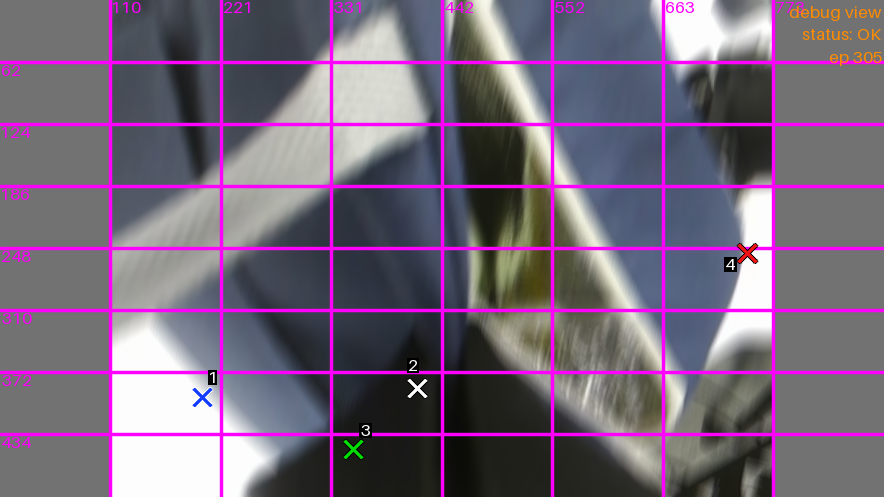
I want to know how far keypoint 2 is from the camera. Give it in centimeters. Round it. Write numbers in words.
Eight centimetres
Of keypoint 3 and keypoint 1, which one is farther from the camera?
Keypoint 1
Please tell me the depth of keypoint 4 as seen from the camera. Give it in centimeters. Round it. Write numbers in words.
Forty-four centimetres
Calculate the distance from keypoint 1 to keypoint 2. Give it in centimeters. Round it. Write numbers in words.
Twenty-six centimetres
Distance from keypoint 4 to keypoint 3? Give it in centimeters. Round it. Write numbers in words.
Forty-six centimetres
